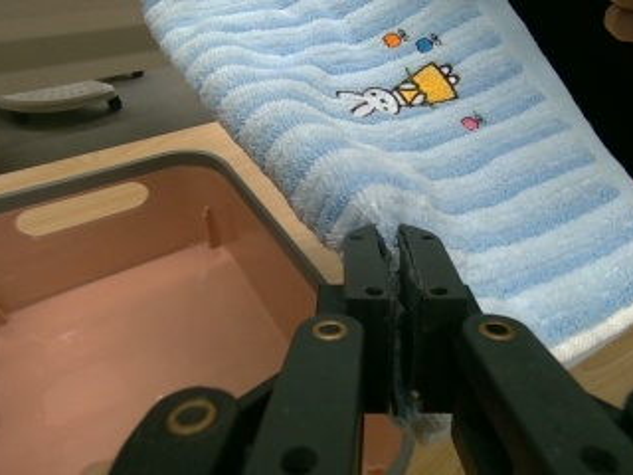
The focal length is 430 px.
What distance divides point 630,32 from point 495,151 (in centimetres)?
9.7

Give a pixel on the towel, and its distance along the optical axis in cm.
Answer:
(477, 149), 17.2 cm

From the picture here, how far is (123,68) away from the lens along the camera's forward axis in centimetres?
133.9

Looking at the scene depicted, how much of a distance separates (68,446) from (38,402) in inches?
1.55

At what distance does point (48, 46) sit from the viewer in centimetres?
120.3

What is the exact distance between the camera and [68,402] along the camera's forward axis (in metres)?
0.27

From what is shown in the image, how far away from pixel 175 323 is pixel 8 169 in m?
1.51

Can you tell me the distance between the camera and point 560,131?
6.78 inches

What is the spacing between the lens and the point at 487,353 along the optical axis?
64 mm

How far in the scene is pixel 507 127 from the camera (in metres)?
0.18

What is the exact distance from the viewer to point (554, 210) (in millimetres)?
158

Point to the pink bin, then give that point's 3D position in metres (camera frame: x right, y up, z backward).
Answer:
(103, 297), at (-0.158, -0.045, -0.330)

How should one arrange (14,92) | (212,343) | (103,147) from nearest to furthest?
(212,343) < (14,92) < (103,147)

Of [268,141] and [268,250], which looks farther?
[268,250]

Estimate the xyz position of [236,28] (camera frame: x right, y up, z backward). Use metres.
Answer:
(-0.035, 0.092, -0.192)

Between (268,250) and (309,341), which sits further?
(268,250)

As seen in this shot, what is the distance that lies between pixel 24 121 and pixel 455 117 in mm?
1971

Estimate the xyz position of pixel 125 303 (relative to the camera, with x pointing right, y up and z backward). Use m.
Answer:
(-0.141, -0.049, -0.327)

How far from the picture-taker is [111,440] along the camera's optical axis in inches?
9.97
